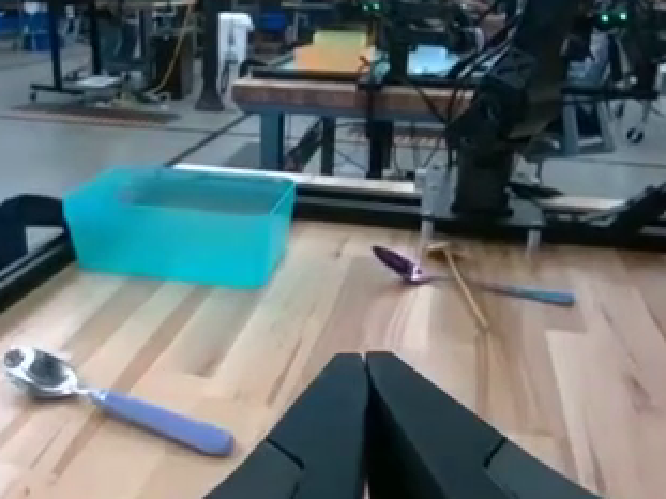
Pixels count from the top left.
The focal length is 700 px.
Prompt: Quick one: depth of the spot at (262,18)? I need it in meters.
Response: 4.994 m

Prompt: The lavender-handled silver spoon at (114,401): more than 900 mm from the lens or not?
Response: no

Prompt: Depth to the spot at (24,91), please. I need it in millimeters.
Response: 5427 mm

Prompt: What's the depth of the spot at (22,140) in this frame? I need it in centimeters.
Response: 449.7 cm

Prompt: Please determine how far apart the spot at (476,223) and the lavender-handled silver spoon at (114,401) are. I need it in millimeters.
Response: 431 mm

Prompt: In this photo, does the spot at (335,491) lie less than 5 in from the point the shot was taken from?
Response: yes

